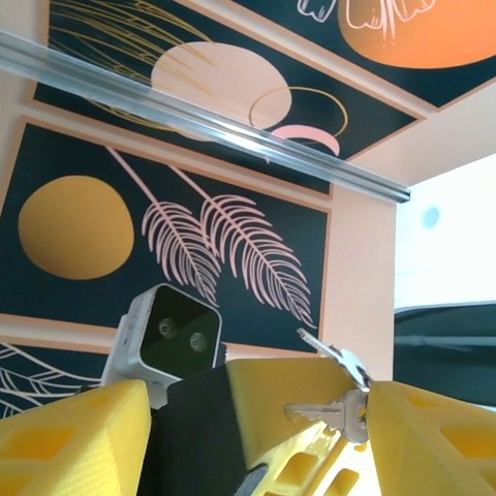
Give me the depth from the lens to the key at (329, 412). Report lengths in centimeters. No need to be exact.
11 cm.
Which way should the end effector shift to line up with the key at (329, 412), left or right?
Right.
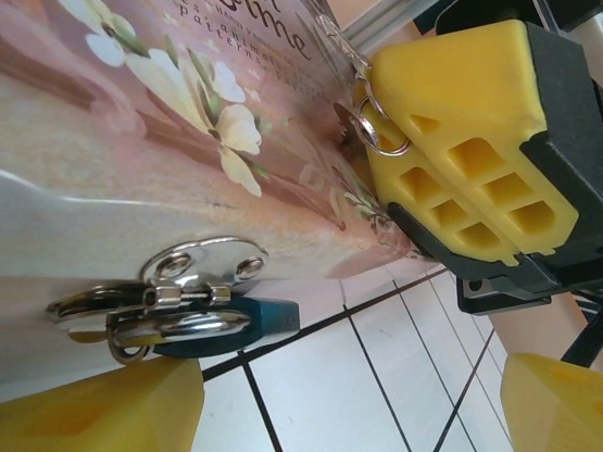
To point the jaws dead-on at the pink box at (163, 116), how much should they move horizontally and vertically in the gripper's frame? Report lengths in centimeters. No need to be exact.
Left by 3 cm; up by 6 cm.
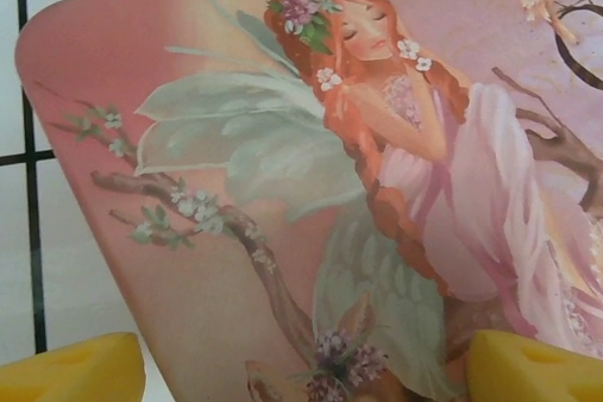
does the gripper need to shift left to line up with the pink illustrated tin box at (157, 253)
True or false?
True.
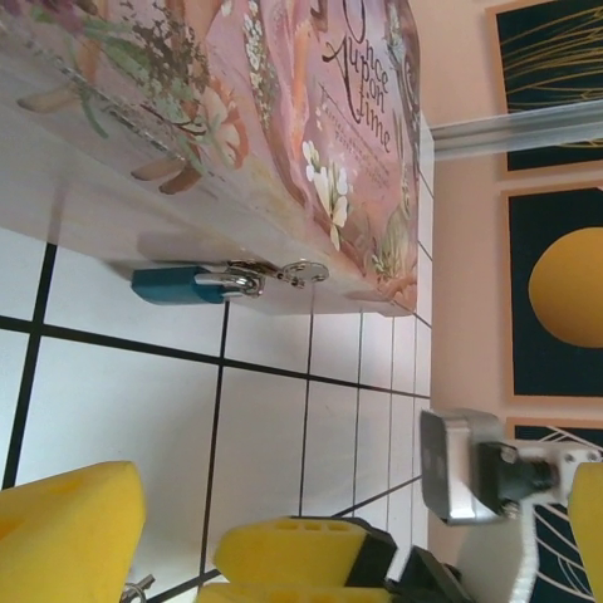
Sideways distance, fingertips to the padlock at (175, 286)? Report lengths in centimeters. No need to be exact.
Left by 6 cm.
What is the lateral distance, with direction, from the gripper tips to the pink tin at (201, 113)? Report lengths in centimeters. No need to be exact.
Left by 3 cm.
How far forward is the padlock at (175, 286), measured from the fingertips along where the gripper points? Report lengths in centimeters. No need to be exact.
9 cm.
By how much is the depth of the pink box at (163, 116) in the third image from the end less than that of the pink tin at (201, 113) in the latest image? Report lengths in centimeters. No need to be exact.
4 cm.
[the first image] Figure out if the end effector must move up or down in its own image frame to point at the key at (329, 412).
Down.
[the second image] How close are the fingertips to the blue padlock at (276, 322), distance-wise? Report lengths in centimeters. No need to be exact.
2 cm.
